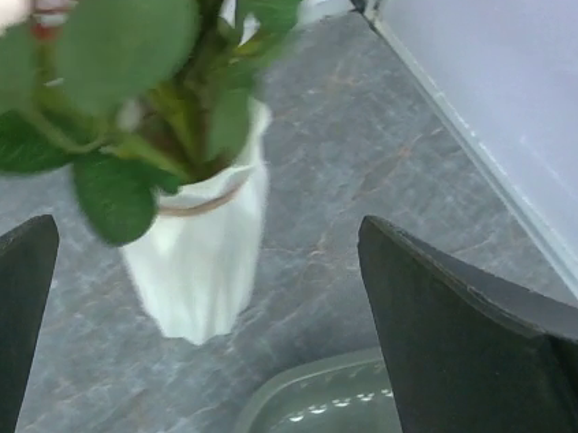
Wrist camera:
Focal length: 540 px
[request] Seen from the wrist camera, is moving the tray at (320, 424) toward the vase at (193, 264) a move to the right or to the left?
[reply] left
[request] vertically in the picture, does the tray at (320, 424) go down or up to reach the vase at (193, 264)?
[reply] up
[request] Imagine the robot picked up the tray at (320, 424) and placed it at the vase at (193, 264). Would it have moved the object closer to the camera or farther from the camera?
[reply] closer
